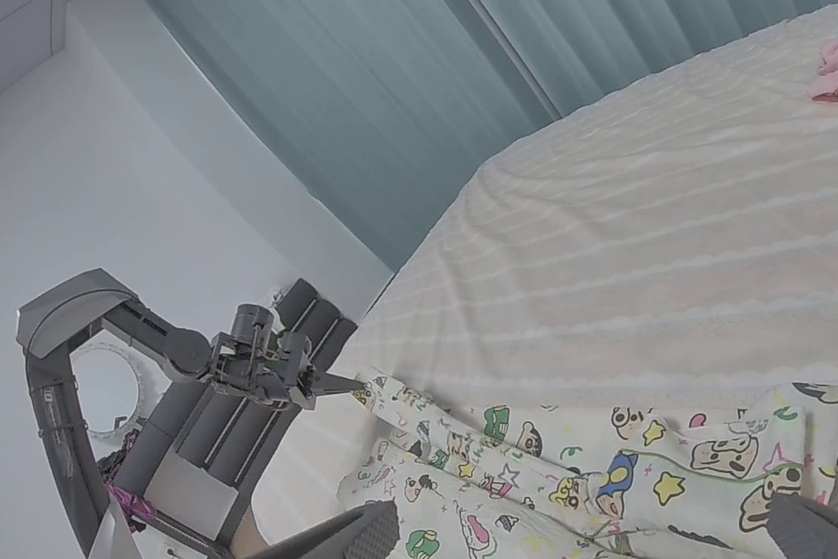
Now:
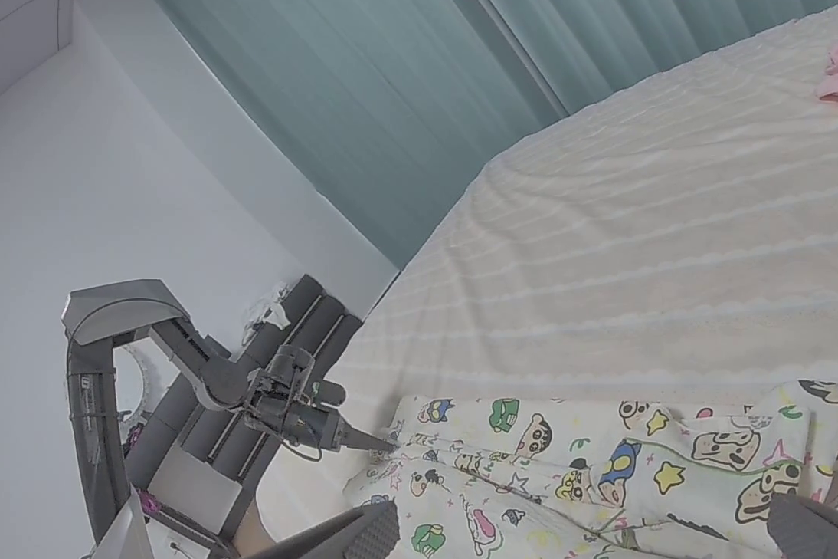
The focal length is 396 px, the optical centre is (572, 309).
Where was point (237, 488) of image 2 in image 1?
[233, 494]
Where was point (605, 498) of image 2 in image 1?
[602, 510]
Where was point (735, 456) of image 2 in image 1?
[735, 464]
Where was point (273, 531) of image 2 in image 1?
[269, 536]
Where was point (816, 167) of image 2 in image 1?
[808, 168]
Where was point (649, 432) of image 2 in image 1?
[645, 443]
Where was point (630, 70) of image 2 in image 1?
[622, 72]
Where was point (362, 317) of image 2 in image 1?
[357, 320]
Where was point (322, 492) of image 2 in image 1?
[315, 497]
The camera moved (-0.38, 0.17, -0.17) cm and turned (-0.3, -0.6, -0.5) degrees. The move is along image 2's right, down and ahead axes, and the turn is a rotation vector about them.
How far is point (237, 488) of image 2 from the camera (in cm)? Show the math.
In image 1: (233, 494)
Lens distortion: too large to triangulate
Depth ~ 173.1 cm
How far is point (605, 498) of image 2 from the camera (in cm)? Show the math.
In image 1: (602, 510)
Lens distortion: too large to triangulate
Depth ~ 28.3 cm
